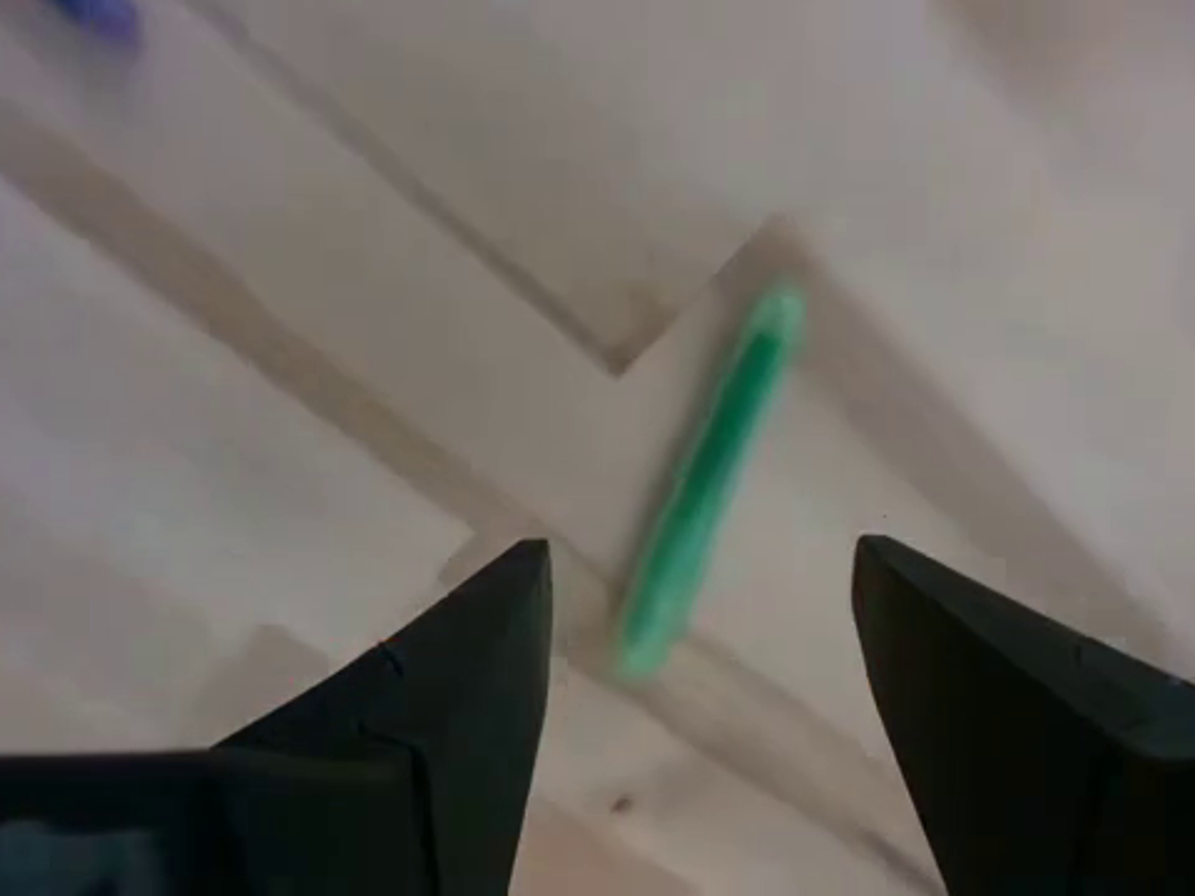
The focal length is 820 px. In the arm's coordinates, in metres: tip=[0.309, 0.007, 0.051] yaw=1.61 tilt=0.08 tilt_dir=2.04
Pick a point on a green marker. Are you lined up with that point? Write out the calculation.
Green marker: pixel (705, 486)
Spot straight below the gripper: (675, 441)
Error right in the image ≈ 0.006 m
Error up in the image ≈ -0.008 m
Image right, in the arm's axes = (cos(yaw), sin(yaw)) = (cos(1.61), sin(1.61)) = (-0.039, 0.999)
Image up, in the arm's axes = (-sin(yaw), cos(yaw)) = (-0.999, -0.039)
Move = error right × image right + error up × image up = 0.006 × (-0.039, 0.999) + (-0.008) × (-0.999, -0.039) = (0.008, 0.006) m
Goal = tip + move = (0.309, 0.007) + (0.008, 0.006) = (0.317, 0.013) m
Distance to move = √(0.008² + 0.006²) = 0.010 m
Lined up (within 0.02 m)? 0.010 < 0.02, so yes
